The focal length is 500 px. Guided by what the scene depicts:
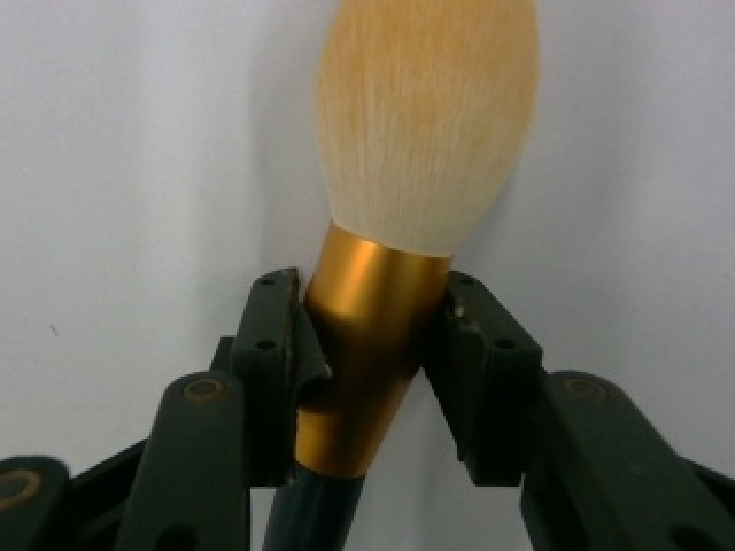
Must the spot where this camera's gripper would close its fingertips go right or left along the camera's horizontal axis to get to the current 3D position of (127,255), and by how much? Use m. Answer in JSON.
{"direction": "left", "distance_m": 0.052}

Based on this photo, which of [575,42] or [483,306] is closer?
[483,306]

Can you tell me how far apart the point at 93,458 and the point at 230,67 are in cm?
9.4

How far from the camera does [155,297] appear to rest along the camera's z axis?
10.8 cm

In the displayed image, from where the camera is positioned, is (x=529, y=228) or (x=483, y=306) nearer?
(x=483, y=306)

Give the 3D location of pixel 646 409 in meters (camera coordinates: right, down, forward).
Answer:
(0.066, 0.032, 0.124)

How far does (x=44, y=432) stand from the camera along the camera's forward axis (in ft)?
0.362

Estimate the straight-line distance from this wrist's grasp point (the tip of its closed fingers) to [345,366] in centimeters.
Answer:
2.9

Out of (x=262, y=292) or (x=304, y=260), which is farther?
(x=304, y=260)

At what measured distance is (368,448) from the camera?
9.2 cm

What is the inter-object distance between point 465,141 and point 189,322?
7.3 centimetres

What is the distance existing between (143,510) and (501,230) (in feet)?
0.300

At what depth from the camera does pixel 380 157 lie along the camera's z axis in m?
0.071

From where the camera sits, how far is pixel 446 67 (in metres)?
0.068

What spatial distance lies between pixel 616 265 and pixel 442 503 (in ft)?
0.228

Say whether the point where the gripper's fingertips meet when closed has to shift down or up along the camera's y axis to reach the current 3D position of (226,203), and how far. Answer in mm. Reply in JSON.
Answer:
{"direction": "up", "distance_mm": 23}

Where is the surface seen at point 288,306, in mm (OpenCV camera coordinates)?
(-13, 5, 83)

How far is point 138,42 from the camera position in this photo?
0.100 m

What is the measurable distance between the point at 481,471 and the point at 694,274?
0.258 ft

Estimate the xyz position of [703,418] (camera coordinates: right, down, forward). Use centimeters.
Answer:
(8.0, 3.4, 12.6)

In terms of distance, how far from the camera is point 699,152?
11.6 centimetres

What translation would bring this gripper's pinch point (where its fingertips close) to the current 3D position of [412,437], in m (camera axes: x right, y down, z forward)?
(0.012, 0.031, 0.006)

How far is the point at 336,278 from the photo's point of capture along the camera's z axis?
0.274ft

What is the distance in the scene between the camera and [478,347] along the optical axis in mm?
75

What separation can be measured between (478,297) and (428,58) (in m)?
0.040
